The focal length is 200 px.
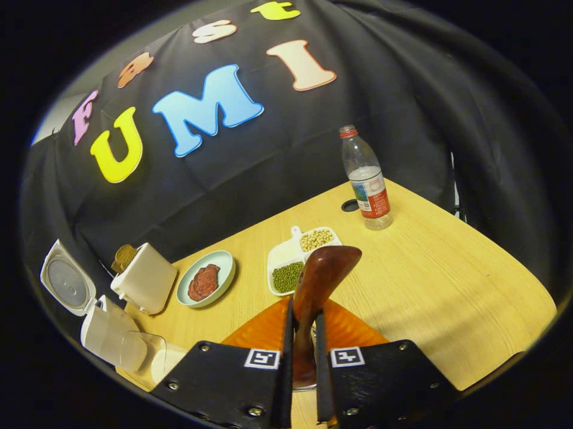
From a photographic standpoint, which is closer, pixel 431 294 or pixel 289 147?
pixel 431 294

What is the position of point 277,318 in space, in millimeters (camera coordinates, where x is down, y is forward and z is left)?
(74, 105, 7)

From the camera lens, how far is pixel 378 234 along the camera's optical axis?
1.095ft

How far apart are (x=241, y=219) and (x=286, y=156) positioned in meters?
0.327

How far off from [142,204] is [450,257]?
1007 millimetres

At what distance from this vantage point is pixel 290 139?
62.8cm

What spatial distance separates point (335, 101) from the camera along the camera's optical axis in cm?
55.9

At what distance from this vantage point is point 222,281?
1.391ft

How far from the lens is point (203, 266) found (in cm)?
51.5

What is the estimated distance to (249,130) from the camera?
1.988 feet

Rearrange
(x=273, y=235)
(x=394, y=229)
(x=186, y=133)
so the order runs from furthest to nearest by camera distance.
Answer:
(x=186, y=133) > (x=273, y=235) > (x=394, y=229)

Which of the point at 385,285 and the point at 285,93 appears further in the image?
the point at 285,93

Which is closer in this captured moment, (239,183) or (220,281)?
(220,281)

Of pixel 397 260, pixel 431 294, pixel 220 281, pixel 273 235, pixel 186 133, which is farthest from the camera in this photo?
pixel 186 133

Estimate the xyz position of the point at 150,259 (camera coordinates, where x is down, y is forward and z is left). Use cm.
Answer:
(16.1, 49.0, 44.6)

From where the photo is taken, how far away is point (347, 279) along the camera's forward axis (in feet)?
0.929

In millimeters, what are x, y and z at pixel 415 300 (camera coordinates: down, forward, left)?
(130, 188, -168)

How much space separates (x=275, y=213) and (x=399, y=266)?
0.558 m

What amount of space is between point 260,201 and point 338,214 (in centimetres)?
35.6

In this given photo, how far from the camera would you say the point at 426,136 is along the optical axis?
47.9cm

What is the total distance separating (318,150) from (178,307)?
730 millimetres

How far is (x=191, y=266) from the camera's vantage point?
1.692 feet

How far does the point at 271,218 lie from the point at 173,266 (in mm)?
410
